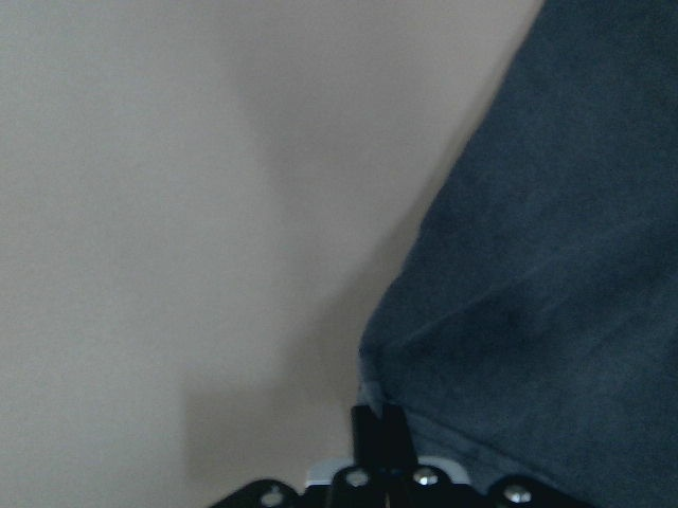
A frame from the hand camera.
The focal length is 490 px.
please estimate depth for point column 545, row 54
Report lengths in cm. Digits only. 20.5
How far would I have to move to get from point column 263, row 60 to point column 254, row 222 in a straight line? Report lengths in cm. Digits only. 6.0
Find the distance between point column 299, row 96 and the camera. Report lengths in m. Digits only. 0.175
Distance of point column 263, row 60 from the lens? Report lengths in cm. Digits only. 17.6
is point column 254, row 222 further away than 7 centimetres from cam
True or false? True
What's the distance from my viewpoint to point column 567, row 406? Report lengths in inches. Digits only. 7.0
